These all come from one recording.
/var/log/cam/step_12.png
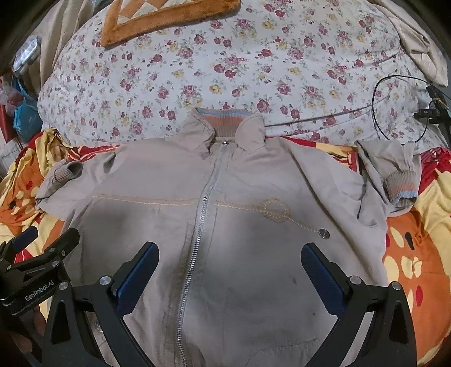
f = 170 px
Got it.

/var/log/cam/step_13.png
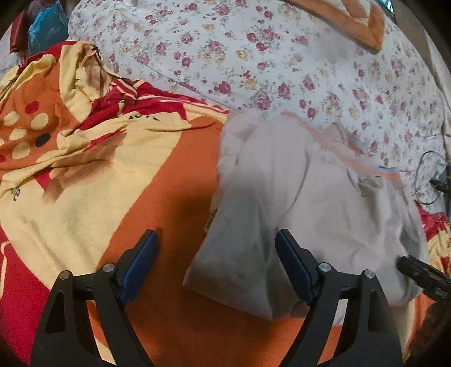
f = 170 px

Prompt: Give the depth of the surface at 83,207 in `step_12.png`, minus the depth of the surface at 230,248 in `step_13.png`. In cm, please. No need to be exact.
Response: 10 cm

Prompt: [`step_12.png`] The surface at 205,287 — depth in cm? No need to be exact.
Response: approximately 14 cm

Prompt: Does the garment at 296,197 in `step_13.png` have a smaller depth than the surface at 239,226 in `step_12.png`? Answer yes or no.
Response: yes

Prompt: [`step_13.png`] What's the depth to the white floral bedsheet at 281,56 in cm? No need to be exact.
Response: approximately 25 cm

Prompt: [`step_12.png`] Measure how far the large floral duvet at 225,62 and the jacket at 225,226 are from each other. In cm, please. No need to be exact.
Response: approximately 33 cm

